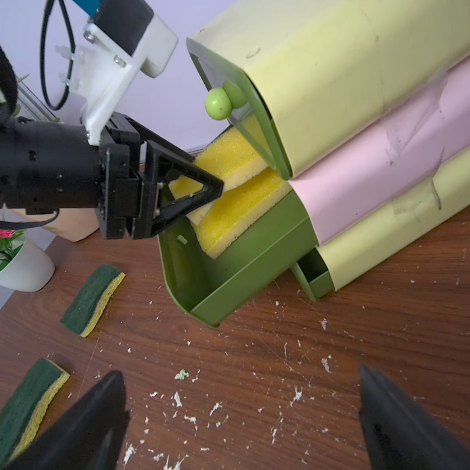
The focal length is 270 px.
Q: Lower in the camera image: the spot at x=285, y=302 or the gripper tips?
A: the gripper tips
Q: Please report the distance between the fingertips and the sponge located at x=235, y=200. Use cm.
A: 20.8cm
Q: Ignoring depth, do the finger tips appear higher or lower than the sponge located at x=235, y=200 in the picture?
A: lower
